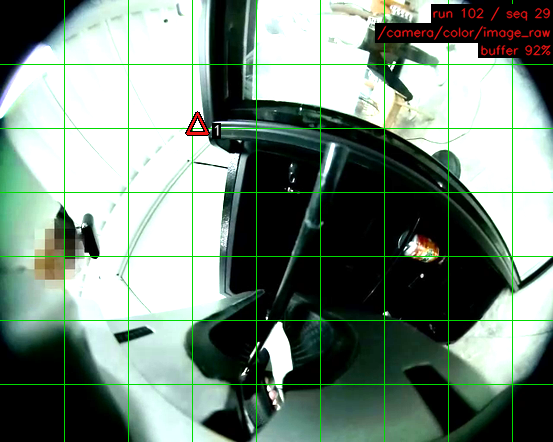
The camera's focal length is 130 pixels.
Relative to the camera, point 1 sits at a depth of 1530 mm.
